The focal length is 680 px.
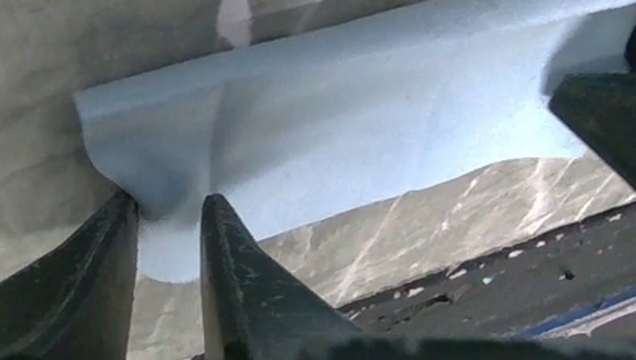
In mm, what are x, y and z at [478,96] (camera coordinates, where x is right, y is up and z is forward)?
(37, 20, 167)

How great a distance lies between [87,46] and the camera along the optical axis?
0.377ft

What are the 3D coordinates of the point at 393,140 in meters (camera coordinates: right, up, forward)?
(0.017, 0.010, 0.167)

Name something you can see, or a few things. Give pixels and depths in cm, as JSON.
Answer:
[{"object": "cloth", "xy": [379, 88], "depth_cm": 15.0}]

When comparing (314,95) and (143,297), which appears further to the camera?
(143,297)

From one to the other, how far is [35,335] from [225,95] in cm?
7.2

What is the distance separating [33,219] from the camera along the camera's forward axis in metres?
0.137

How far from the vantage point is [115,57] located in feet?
0.392

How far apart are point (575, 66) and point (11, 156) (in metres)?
0.134

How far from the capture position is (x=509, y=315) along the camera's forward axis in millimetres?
278

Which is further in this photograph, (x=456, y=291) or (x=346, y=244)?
(x=456, y=291)

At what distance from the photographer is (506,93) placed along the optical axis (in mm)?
172

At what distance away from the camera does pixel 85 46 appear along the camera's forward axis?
115mm

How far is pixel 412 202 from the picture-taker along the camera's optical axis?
0.198 metres

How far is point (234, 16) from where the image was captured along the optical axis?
126 millimetres

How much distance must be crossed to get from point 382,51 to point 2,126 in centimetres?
7.7

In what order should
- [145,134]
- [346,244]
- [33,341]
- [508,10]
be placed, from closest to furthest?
[33,341] → [145,134] → [508,10] → [346,244]

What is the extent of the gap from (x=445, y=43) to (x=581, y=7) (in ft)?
0.113
